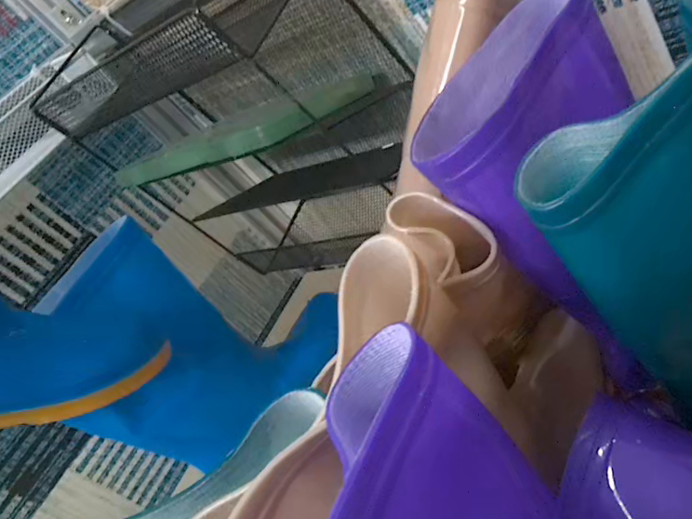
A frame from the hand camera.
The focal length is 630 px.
Which of these two is further from the camera: the point at column 73, row 126, the point at column 111, row 248?
Answer:
Of the point at column 73, row 126 and the point at column 111, row 248, the camera is farther from the point at column 73, row 126.
Which of these is closer to the viewer: the point at column 41, row 69 or the point at column 292, row 42?
Answer:
The point at column 41, row 69 and the point at column 292, row 42 differ in depth, and the closer of them is the point at column 292, row 42.
Which is nearer to the camera, would you say: the point at column 604, row 348 or the point at column 646, row 111?
Answer:
Measured from the camera, the closer of the point at column 604, row 348 and the point at column 646, row 111 is the point at column 646, row 111.
